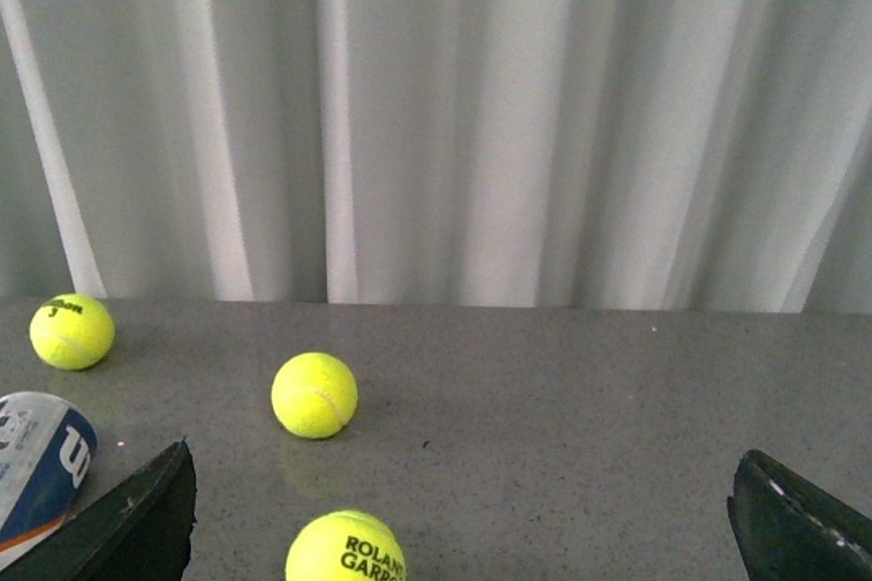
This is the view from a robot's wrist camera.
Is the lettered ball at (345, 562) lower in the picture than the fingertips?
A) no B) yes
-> B
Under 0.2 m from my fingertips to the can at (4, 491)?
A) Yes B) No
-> B
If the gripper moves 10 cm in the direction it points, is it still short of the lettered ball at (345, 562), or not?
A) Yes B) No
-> A
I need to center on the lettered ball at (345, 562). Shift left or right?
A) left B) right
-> A
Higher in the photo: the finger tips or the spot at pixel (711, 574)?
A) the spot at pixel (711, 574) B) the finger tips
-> B
